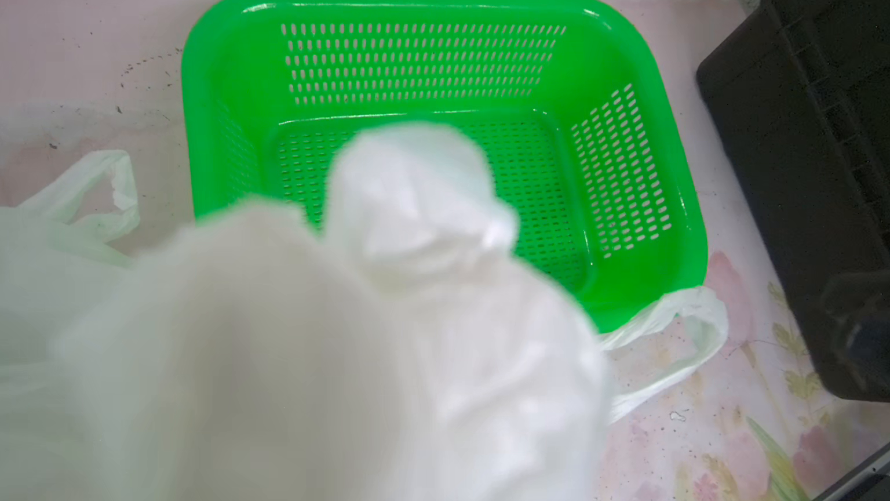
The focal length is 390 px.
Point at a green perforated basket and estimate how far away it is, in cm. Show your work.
Pixel: (307, 65)
Edges: (185, 49), (694, 192)
Apparent size = sqrt((694 - 185)^2 + (192 - 49)^2) = 529 px
True size ≈ 39.3 cm
Depth = focal length * true size / apparent size = 390 * 39.3 / 529 = 29.0 cm
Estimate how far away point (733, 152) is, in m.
0.457
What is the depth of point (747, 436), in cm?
40.4
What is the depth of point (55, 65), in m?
0.330
